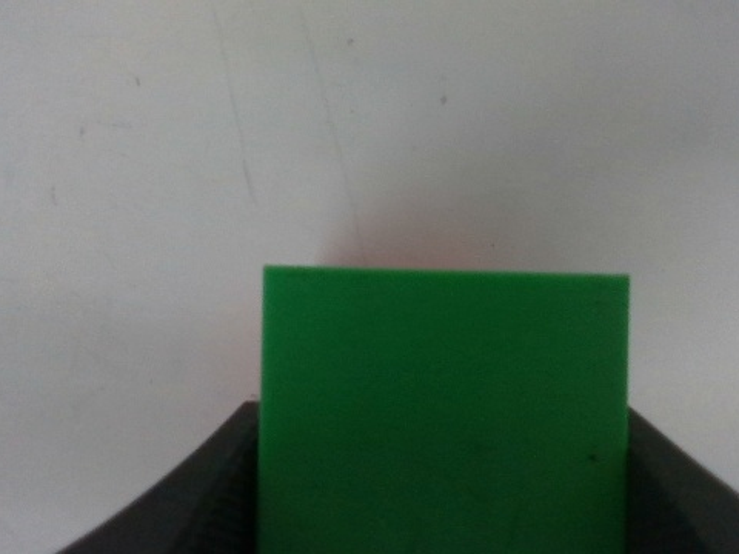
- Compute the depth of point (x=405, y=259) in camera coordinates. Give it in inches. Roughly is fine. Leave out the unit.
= 7
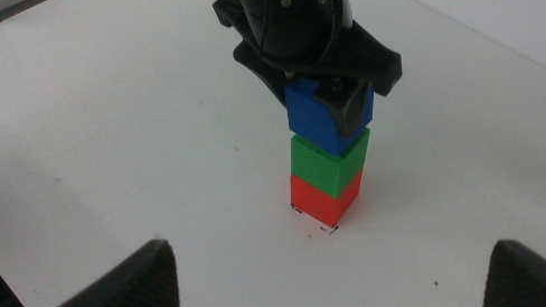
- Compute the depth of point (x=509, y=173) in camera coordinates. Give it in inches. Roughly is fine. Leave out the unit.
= 21
